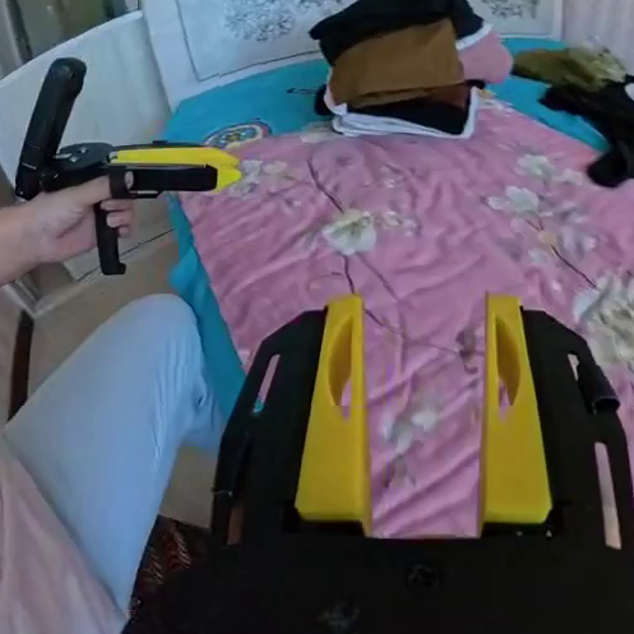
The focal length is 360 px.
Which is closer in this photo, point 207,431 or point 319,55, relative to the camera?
point 207,431

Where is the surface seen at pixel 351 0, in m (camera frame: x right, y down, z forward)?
(0.034, -1.110, 0.983)

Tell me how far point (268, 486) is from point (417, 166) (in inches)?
25.85

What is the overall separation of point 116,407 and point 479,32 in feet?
2.757

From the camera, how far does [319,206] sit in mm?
583

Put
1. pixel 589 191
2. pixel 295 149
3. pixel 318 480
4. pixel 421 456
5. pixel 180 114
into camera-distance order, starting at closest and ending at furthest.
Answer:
pixel 318 480 → pixel 421 456 → pixel 589 191 → pixel 295 149 → pixel 180 114

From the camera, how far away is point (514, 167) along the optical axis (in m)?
0.579

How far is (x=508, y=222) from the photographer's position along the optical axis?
19.81 inches

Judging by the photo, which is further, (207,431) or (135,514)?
(207,431)

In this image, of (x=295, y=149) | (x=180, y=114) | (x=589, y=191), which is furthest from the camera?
(x=180, y=114)

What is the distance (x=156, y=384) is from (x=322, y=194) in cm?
39.2

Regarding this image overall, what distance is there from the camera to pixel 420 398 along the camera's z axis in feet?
1.211

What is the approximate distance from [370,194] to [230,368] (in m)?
0.350

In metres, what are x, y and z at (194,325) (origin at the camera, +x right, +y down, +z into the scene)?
(-0.189, 0.014, 0.553)

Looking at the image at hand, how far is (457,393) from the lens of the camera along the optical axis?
0.361 meters

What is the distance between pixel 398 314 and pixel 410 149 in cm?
40.8

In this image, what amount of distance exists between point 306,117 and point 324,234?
19.38 inches

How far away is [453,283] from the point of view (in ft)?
1.485

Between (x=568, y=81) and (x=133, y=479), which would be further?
(x=568, y=81)

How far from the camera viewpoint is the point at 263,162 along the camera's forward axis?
692 mm

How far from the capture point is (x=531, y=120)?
2.307 ft

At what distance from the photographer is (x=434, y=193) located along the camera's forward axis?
22.05 inches

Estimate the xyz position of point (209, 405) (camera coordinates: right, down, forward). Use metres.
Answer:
(-0.173, 0.136, 0.564)
